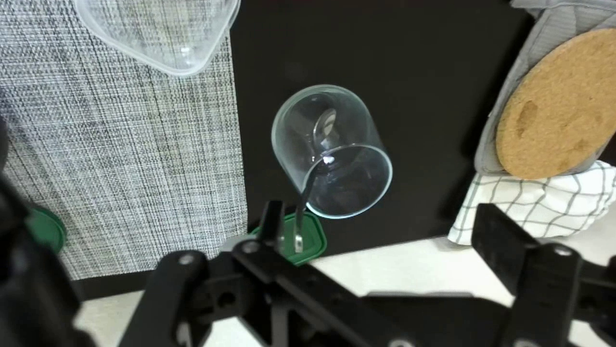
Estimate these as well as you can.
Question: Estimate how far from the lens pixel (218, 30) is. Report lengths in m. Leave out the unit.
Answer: 0.259

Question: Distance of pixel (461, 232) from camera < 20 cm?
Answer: no

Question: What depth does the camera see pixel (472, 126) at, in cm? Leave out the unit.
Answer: 40.6

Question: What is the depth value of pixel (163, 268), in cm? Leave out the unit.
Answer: 10.2

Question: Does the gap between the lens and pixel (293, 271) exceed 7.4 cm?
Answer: yes

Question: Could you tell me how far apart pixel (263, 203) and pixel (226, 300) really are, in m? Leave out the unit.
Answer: 0.285

